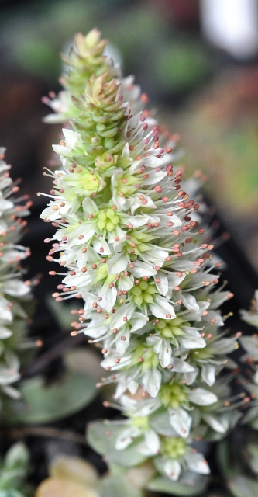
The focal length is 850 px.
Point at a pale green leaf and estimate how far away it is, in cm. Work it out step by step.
Position in the image: (51, 399)
Opposite edges: (4, 414), (94, 385)
Size in the image = sqrt((94 - 4)^2 + (414 - 385)^2) = 95 px
Real size ≈ 1.9 cm
Depth = focal length * real size / size in the image = 850 * 1.9 / 95 = 17.0 cm
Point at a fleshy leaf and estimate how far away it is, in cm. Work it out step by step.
Position in the image: (180, 485)
Opposite edges: (147, 487), (207, 484)
Size in the image = sqrt((207 - 147)^2 + (487 - 484)^2) = 60 px
Real size ≈ 1.1 cm
Depth = focal length * real size / size in the image = 850 * 1.1 / 60 = 15.6 cm
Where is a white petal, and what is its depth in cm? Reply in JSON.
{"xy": [180, 422], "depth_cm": 13.9}
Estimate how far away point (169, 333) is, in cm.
13.2
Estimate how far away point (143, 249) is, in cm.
12.6
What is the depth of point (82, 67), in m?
0.152
